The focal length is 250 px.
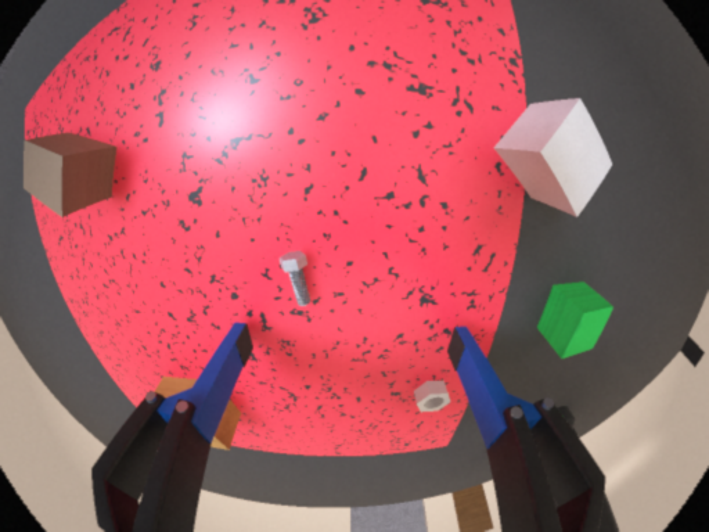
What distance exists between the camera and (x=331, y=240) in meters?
0.097

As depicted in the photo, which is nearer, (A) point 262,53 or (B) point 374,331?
(A) point 262,53

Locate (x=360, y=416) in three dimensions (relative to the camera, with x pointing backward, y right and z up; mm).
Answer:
(-151, 4, -102)

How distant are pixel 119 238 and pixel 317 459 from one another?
24.2cm

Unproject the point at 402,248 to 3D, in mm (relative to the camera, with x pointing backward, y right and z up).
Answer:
(-99, 19, 7)

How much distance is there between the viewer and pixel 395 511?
115.2 centimetres

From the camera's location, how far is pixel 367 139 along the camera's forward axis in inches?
3.17

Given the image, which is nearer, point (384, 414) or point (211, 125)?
point (211, 125)

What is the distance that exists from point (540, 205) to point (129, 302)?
0.755ft

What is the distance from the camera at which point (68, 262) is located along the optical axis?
0.099 metres

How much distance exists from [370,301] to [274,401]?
10.1 centimetres

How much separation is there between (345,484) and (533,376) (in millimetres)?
259

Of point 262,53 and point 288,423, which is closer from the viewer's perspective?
point 262,53

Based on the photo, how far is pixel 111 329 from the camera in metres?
0.124

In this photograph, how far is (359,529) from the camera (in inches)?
42.20

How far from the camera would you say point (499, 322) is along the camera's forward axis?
118 millimetres

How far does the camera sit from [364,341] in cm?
12.0

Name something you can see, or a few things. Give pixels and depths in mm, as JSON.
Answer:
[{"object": "cube", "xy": [573, 317], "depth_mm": 89}, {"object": "nut", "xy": [428, 392], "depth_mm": 127}, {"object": "block", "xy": [557, 154], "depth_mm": 54}, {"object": "bolt", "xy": [294, 266], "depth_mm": 91}]
